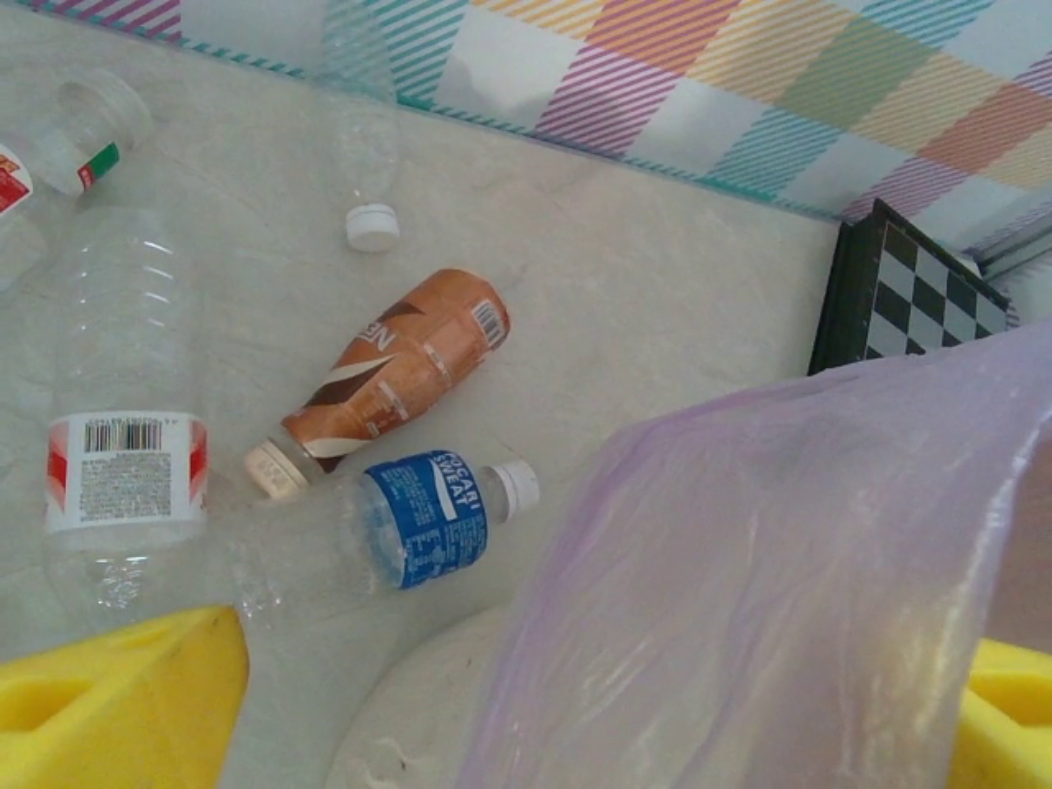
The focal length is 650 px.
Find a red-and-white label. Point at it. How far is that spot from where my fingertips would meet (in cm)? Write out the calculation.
Where the fingertips would meet: at (522, 640), depth ≈ 9.3 cm
Red-and-white label: at (122, 467), depth ≈ 26.6 cm
Ahead = object depth − fingertip depth = 26.6 − 9.3 = 17.3 cm
Right of the fingertips ≈ -16.5 cm
Down from the fingertips ≈ -0.6 cm
Distance = √(ahead² + right² + down²) = √(17.3² + (-16.5)² + (-0.6)²) = 23.9 cm
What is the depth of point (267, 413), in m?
0.358
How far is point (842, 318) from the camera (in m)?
0.550
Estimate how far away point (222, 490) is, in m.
0.335
